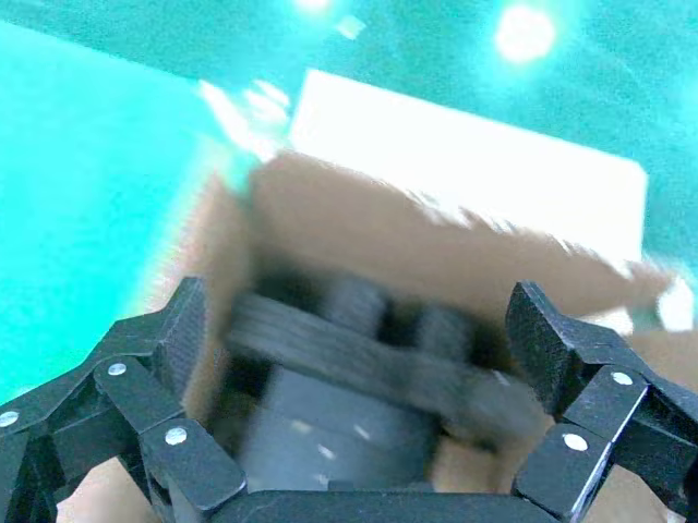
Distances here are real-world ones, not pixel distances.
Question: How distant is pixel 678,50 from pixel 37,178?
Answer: 68.7 cm

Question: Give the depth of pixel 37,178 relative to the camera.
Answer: 43.9 cm

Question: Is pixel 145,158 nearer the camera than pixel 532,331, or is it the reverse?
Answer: Pixel 532,331

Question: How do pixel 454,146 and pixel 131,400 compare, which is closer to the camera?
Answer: Pixel 131,400

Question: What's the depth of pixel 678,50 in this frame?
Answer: 54.0 cm

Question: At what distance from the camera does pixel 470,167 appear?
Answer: 49.2 cm

